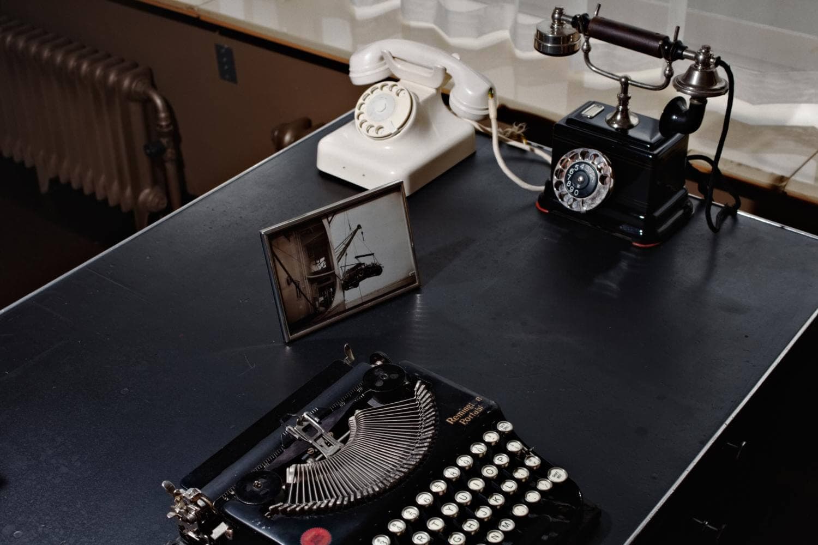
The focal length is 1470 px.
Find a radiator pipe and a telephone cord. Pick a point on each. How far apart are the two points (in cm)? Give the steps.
Radiator pipe: pixel (164, 138), depth ≈ 259.1 cm
Telephone cord: pixel (715, 168), depth ≈ 166.5 cm
Offset in the image plane ≈ 78.5 cm
Depth offset = 259.1 - 166.5 = 92.6 cm
Total distance = sqrt(offset in the image plane^2 + depth offset^2) = sqrt(78.5^2 + 92.6^2) = 121.4 cm
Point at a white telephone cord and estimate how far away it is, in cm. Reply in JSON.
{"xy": [508, 141], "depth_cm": 187.5}
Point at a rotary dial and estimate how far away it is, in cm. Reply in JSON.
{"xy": [582, 179], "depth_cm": 168.3}
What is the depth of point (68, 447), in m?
1.462
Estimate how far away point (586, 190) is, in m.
1.686
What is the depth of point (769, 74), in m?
1.848
